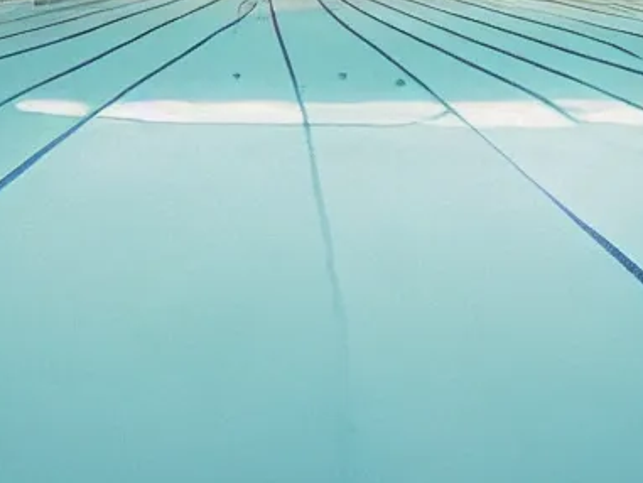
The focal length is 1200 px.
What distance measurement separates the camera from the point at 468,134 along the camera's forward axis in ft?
19.7

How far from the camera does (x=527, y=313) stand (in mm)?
3139

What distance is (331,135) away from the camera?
594cm

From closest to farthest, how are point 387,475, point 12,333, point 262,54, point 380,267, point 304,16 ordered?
point 387,475, point 12,333, point 380,267, point 262,54, point 304,16

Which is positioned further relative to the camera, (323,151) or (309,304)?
(323,151)

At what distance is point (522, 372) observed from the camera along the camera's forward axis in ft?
8.88

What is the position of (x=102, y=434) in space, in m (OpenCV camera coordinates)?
(-0.43, 0.38, 2.39)

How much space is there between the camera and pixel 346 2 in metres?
18.2

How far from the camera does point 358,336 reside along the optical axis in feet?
9.73

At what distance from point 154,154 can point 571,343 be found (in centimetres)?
296

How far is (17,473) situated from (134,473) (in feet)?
0.70

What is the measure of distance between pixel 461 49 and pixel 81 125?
5.15 meters

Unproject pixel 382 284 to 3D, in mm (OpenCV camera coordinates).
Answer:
(173, 121, 3408)

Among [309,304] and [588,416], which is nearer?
[588,416]

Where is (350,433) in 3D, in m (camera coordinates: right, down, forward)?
(0.06, 0.38, 2.39)

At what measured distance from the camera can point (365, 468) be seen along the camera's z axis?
2.24 meters

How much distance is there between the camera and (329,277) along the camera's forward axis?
3.48 meters

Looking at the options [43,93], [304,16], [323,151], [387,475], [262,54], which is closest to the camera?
[387,475]

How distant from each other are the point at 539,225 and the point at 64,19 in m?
11.4

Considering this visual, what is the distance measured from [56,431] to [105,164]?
2.92 metres

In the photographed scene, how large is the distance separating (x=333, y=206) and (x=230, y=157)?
109cm

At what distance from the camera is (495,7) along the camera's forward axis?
17171 mm

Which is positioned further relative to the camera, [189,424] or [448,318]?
[448,318]
